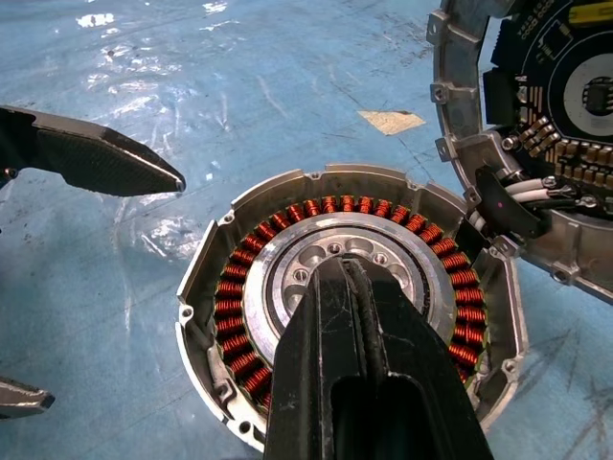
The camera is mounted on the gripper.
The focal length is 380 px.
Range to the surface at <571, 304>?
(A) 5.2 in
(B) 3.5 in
(A) 5.2 in
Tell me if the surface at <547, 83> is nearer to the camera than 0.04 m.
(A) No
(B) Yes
(A) No
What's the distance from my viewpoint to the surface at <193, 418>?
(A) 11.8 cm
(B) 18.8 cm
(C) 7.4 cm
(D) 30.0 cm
(A) 11.8 cm
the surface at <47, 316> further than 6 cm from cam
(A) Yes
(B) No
(A) Yes
